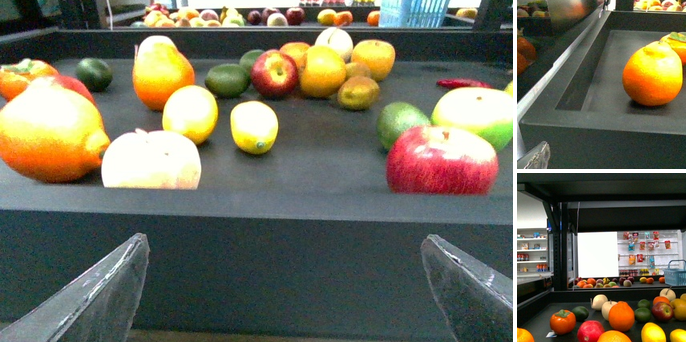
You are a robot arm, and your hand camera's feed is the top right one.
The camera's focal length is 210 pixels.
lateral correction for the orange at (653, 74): right
